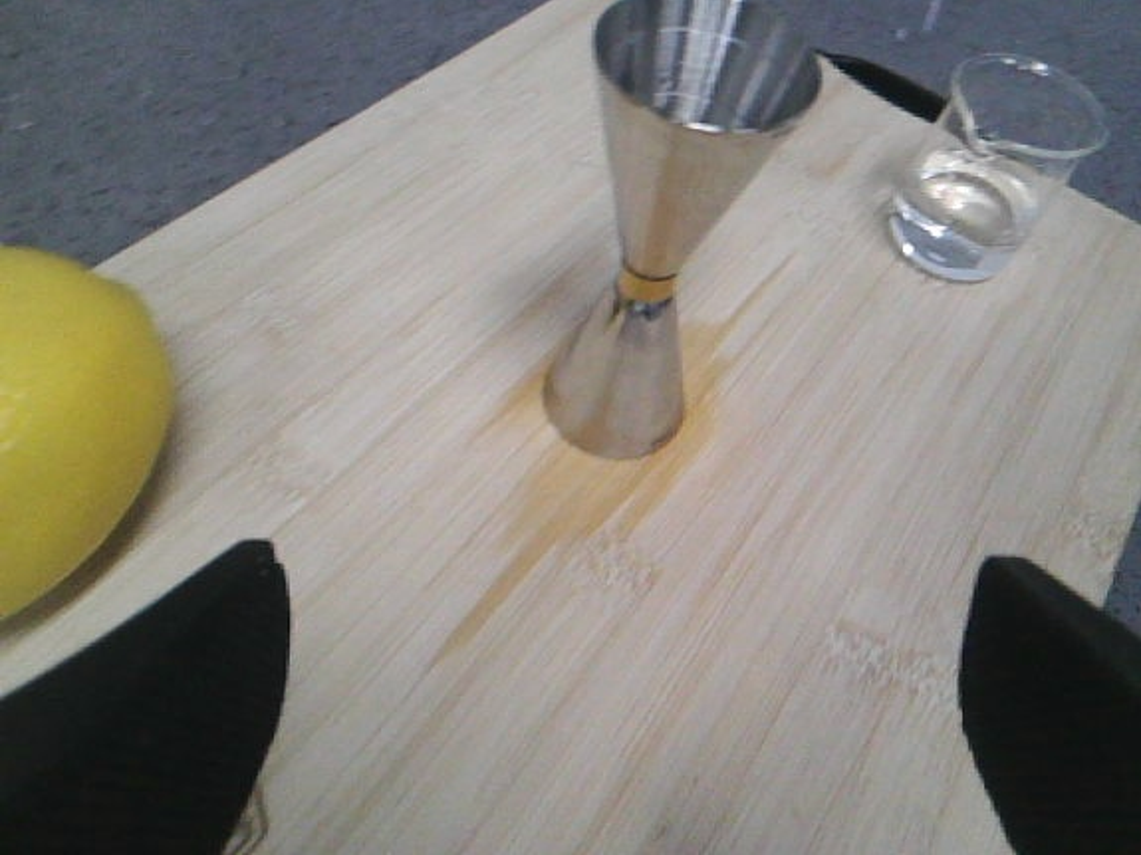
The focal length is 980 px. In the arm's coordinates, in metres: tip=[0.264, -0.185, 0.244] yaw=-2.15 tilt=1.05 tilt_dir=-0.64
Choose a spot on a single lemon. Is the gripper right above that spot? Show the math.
Single lemon: pixel (70, 419)
Where the gripper would land: (553, 841)
Gap right in the picture ≈ -0.100 m
Gap up in the picture ≈ 0.059 m
Picture right, in the arm's axes = (cos(yaw), sin(yaw)) = (cos(-2.15), sin(-2.15)) = (-0.547, -0.837)
Picture up, in the arm's axes = (-sin(yaw), cos(yaw)) = (0.837, -0.547)
Move = gap right * picture right + gap up * picture up = -0.100 * (-0.547, -0.837) + 0.059 * (0.837, -0.547) = (0.104, 0.051) m
New position = tip + move = (0.264, -0.185) + (0.104, 0.051) = (0.368, -0.134) m
Distance to move = sqrt(0.104^2 + 0.051^2) = 0.116 m
Lined up (within 0.02 m)? 0.116 >= 0.02, so no
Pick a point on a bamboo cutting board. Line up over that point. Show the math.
Bamboo cutting board: pixel (834, 560)
Where the gripper would land: (553, 841)
Gap right in the picture ≈ 0.070 m
Gap up in the picture ≈ 0.070 m
Picture right, in the arm's axes = (cos(yaw), sin(yaw)) = (cos(-2.15), sin(-2.15)) = (-0.547, -0.837)
Picture up, in the arm's axes = (-sin(yaw), cos(yaw)) = (0.837, -0.547)
Move = gap right * picture right + gap up * picture up = 0.070 * (-0.547, -0.837) + 0.070 * (0.837, -0.547) = (0.020, -0.097) m
New position = tip + move = (0.264, -0.185) + (0.020, -0.097) = (0.284, -0.282) m
Distance to move = sqrt(0.020^2 + (-0.097)^2) = 0.099 m
Lined up before the move (within 0.02 m)? 0.099 >= 0.02, so no
